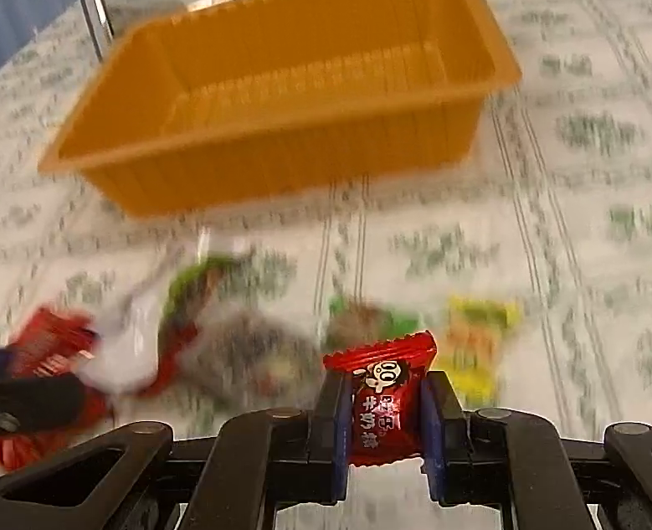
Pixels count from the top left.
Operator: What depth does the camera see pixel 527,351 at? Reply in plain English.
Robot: It's roughly 24.0 centimetres from the lens.
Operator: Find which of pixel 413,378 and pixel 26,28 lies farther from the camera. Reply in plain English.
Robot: Pixel 26,28, by depth.
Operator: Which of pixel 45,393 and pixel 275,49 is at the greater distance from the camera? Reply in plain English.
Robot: Pixel 275,49, it's more distant.
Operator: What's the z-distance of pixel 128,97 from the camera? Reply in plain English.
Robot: Somewhere near 42.7 centimetres.
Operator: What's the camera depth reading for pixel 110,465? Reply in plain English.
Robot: It's roughly 8.5 centimetres from the lens.
